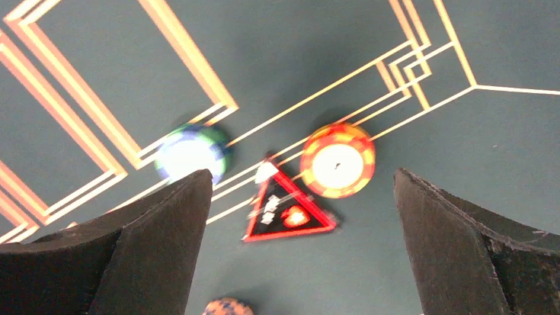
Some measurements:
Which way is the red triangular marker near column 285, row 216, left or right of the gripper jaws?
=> left
